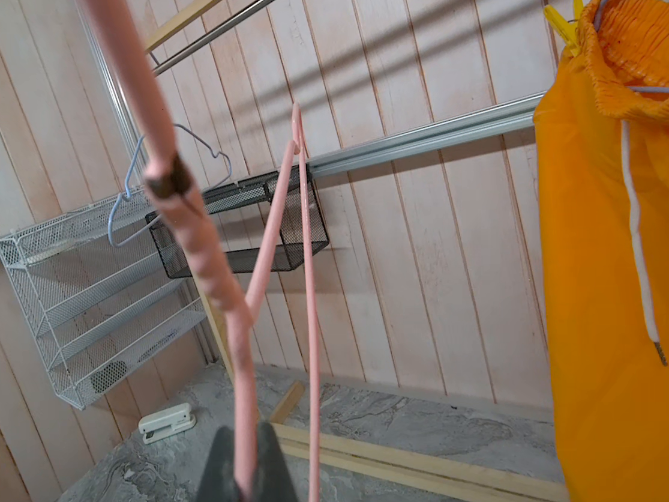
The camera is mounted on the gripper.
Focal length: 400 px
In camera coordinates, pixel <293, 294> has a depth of 82.1 centimetres.
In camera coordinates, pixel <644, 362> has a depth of 39.8 centimetres.
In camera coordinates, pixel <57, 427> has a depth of 70.6 centimetres.
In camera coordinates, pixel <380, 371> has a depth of 77.6 centimetres.
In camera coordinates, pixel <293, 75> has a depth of 64.5 centimetres.
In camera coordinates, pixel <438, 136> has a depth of 56.0 centimetres.
